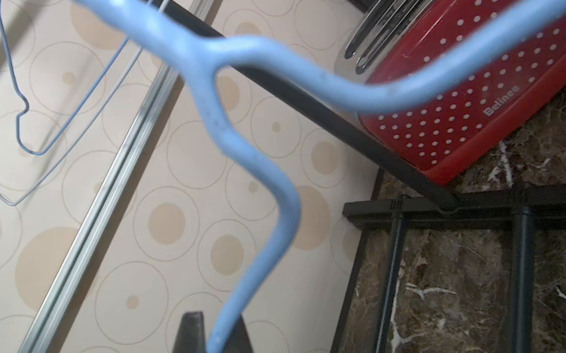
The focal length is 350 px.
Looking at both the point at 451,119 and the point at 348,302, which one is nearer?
the point at 451,119

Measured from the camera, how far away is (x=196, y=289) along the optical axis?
0.537 m

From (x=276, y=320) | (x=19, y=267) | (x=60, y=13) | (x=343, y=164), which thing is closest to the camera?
(x=19, y=267)

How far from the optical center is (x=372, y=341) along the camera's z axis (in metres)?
0.518

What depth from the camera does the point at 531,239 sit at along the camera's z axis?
427 mm

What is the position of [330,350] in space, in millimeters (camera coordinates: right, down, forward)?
(67, 261, 630)

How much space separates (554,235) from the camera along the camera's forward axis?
442 mm

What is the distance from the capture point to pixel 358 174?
0.713m

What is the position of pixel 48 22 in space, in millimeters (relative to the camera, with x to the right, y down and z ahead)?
(-339, -209, 427)

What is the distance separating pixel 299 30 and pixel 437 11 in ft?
0.960

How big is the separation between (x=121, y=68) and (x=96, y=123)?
90 millimetres

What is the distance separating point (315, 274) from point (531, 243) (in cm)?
31.3

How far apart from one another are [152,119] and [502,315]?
471mm

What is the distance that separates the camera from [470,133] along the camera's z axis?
51.3 centimetres

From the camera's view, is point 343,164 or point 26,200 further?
point 343,164

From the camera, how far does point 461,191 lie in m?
0.548

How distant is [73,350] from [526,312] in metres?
0.514

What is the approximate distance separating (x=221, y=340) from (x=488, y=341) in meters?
0.450

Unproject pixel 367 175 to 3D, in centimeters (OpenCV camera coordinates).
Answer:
(15.4, -0.6, 72.2)

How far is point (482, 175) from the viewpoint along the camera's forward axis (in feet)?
1.747

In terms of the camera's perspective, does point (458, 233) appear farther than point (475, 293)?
Yes

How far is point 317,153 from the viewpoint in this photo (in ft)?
2.201

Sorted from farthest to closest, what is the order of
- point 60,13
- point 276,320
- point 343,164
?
point 343,164 > point 276,320 > point 60,13
